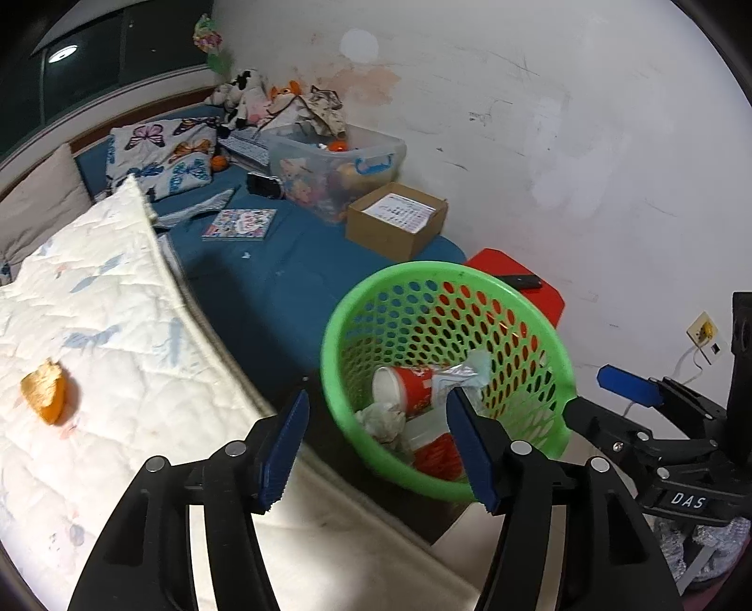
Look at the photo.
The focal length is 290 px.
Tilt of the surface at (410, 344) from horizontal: 82 deg
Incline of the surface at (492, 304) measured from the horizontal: 81 deg
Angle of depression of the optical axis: 46 deg
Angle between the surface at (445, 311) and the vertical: 8 deg
